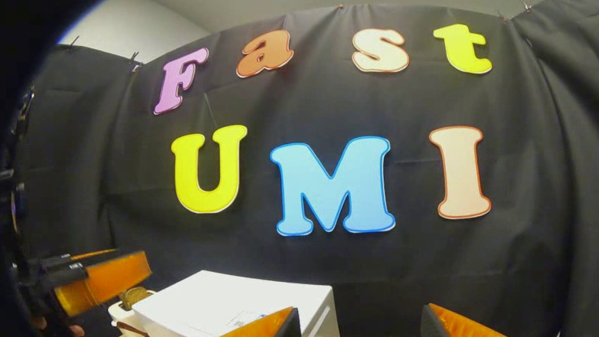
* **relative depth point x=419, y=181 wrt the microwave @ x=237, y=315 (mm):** 230
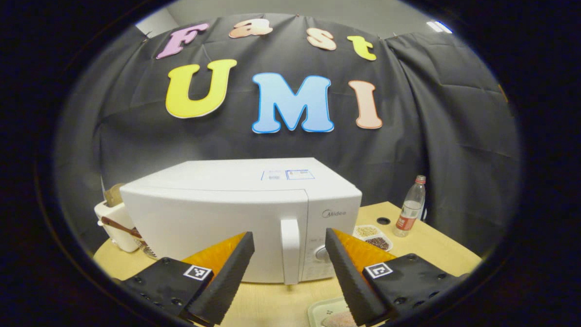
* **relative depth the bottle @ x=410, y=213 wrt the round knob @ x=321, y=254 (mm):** 132
